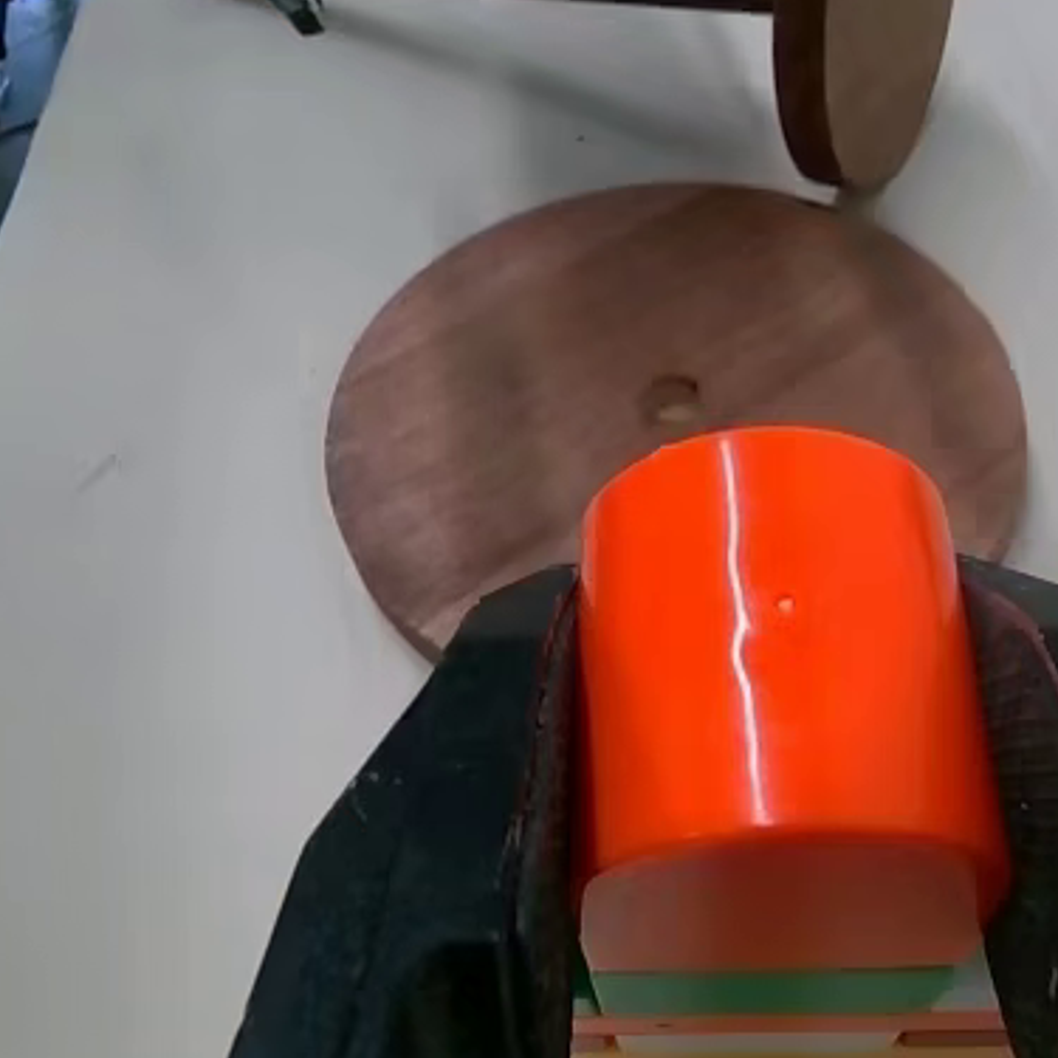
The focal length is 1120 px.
need width of the rounded orange block near x=785, y=667
A. 14mm
B. 29mm
Answer: B.
Say the depth of the rounded orange block near x=785, y=667.
A. 49mm
B. 31mm
C. 77mm
D. 120mm
Answer: C.
